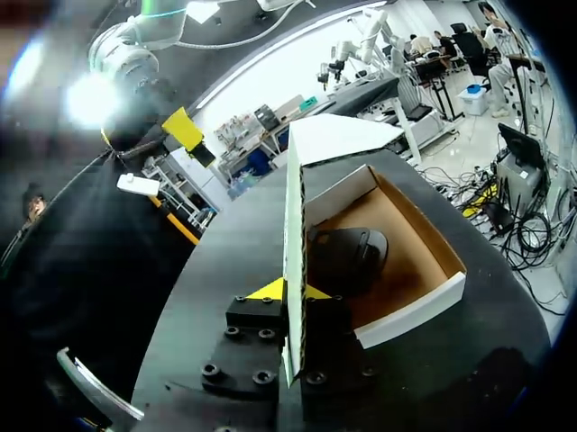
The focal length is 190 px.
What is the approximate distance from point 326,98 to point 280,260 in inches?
188.79

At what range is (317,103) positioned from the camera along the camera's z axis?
13.241ft

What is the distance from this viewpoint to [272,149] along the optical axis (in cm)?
444.5

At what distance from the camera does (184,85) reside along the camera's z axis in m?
3.424

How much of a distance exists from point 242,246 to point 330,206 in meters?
0.222

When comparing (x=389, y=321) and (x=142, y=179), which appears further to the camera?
(x=142, y=179)

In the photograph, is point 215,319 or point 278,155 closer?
point 215,319

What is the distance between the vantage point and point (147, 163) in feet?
9.932

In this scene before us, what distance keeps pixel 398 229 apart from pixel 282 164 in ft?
13.501

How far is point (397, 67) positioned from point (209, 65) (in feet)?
13.890

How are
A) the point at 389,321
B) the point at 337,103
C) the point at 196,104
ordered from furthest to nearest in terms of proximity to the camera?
the point at 196,104 → the point at 337,103 → the point at 389,321

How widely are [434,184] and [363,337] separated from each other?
1.403 metres

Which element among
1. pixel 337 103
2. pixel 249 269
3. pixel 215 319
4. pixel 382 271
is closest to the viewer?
pixel 382 271

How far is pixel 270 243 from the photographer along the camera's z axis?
12.99 inches

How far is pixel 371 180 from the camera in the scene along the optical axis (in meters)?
0.240

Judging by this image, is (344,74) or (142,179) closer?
(142,179)

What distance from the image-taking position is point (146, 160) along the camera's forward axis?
3.057m

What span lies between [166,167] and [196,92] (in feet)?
6.966

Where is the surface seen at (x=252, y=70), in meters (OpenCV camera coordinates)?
(-0.920, -3.499, 3.713)

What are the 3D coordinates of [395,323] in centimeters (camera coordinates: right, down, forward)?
(6.6, 7.0, 9.0)

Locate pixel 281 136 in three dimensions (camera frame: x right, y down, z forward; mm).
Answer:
(-198, -1796, 4296)

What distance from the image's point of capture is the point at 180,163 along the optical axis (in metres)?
3.621

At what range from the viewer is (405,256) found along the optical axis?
150 mm
